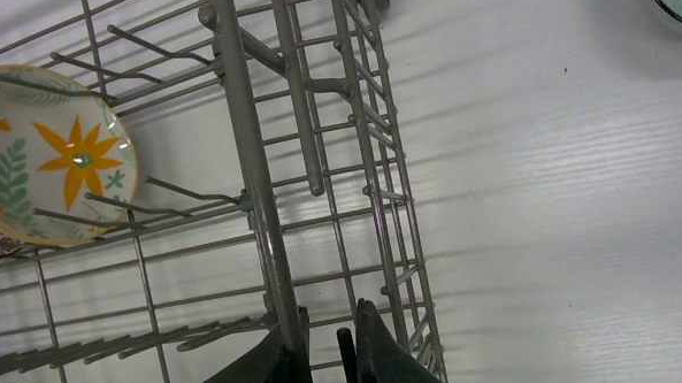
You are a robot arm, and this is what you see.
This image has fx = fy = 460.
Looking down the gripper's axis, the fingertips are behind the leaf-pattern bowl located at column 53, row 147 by 0.20 m.
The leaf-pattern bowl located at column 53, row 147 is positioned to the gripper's left.
